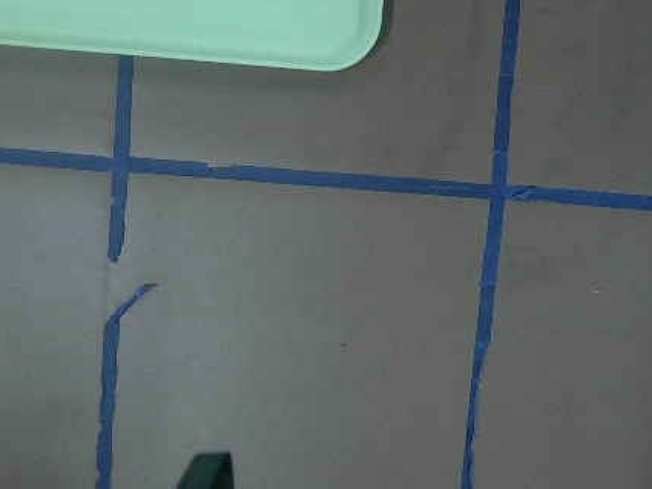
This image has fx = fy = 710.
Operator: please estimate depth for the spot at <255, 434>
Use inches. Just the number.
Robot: 19.3
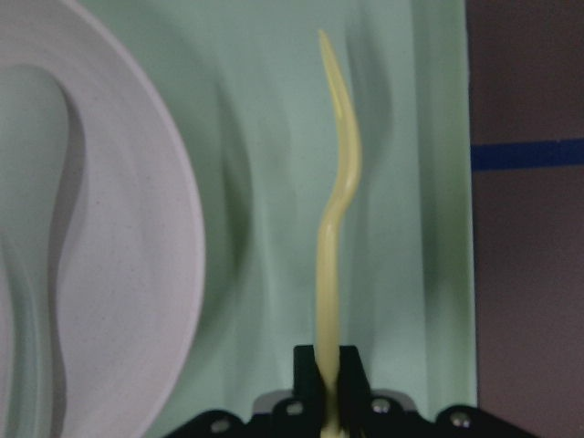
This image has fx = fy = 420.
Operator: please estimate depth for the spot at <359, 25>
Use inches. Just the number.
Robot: 6.4
